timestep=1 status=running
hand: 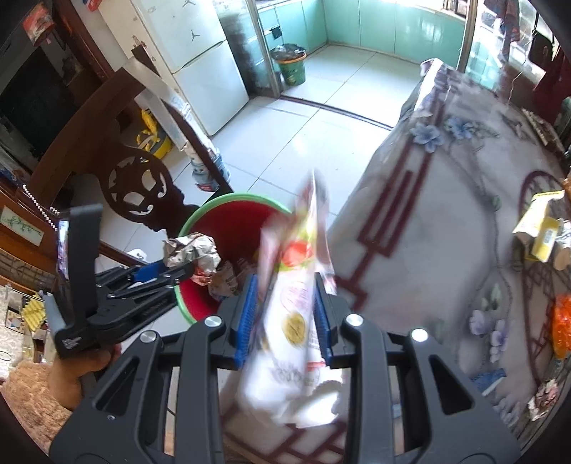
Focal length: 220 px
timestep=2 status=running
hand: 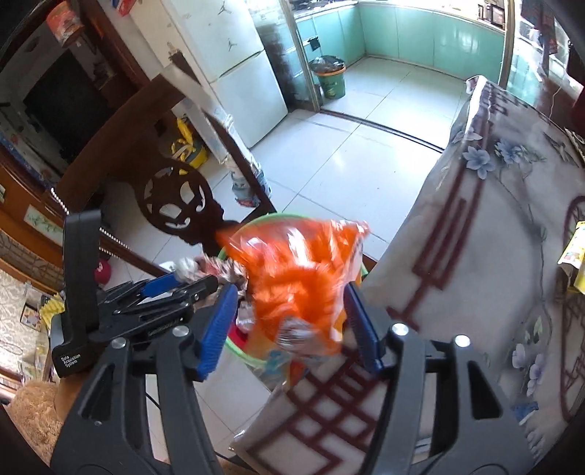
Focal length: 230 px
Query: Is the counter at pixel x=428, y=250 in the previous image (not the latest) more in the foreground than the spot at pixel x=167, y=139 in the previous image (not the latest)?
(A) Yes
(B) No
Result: A
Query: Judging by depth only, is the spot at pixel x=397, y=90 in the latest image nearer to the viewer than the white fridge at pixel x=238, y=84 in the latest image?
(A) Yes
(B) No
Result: B
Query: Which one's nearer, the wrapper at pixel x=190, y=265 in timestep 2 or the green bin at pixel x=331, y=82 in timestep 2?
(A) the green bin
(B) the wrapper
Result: B
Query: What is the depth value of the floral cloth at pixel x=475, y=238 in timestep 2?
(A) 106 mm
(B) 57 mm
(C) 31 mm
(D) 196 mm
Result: D
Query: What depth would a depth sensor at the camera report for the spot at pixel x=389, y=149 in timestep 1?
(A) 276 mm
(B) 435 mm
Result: A
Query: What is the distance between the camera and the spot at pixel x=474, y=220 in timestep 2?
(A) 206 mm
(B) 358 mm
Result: A
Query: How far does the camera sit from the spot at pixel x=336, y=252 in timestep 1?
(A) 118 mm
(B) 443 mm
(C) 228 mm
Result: C
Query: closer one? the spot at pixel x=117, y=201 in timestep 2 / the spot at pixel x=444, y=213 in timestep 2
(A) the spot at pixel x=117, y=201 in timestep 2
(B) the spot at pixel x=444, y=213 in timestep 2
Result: B
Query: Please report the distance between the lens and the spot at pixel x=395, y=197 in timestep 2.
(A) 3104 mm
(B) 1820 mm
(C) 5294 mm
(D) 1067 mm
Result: D
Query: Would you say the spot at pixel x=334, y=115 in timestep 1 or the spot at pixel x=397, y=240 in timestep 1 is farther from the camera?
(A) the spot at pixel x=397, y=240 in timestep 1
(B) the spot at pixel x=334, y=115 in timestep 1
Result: B
